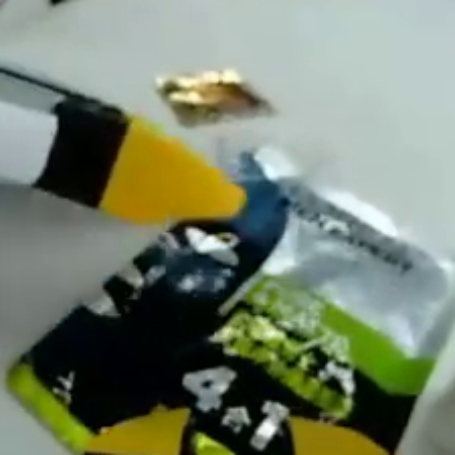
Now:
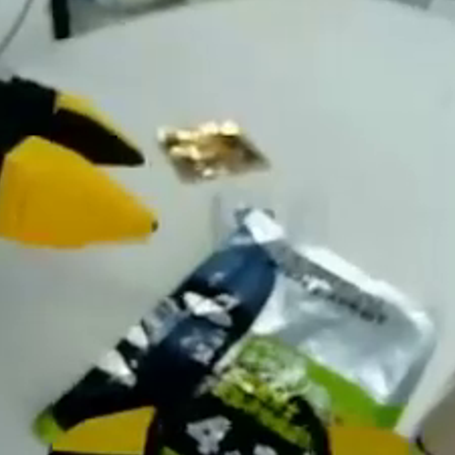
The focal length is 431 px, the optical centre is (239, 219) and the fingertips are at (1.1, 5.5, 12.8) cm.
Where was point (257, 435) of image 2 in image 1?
[267, 389]
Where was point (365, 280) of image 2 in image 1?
[386, 224]
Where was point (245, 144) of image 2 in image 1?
[248, 92]
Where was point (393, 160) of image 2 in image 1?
[406, 114]
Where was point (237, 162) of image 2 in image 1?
[240, 108]
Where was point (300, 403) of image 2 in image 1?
[316, 353]
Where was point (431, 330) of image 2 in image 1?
out of view
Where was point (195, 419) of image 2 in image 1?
[193, 369]
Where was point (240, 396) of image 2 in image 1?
[247, 344]
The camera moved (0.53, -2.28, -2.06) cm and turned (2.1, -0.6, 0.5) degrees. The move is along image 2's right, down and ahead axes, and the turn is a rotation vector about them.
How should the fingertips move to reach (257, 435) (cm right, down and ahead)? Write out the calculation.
In image 1: (267, 389)
Lens distortion: too large to triangulate
Estimated depth ≈ 14.8 cm
Right of the camera ≈ 0.7 cm
Down from the camera ≈ 8.2 cm
Offset = (right, down, depth) − fingertips = (0.7, 8.2, 14.8) − (1.1, 5.5, 12.8) = (-0.4, 2.7, 2.0) cm
Is that point where the fingertips would close? no
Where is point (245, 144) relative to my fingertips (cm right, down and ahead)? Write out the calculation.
In image 1: (248, 92)
Lens distortion: too large to triangulate
Estimated depth ≈ 31.3 cm
Right of the camera = (x − centre x) × depth / focal length = (245 − 239) × 31.3 / 431 = 0.4 cm
Down from the camera = (y − centre y) × depth / focal length = (144 − 219) × 31.3 / 431 = -5.4 cm
Offset = (right, down, depth) − fingertips = (0.4, -5.4, 31.3) − (1.1, 5.5, 12.8) = (-0.7, -10.9, 18.5) cm
Is that point where the fingertips would close? no
